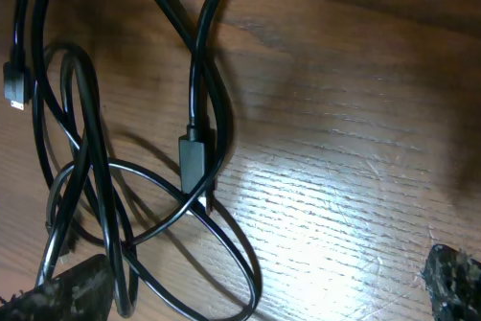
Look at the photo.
If the end effector travels 5 centimetres straight along where it's pointed, does it stop short of the plug seen at column 17, row 76? Reply YES or NO. Answer: YES
lateral/vertical alignment correction for the plug seen at column 17, row 76
Answer in centimetres. Answer: 12.7 centimetres to the left / 5.0 centimetres up
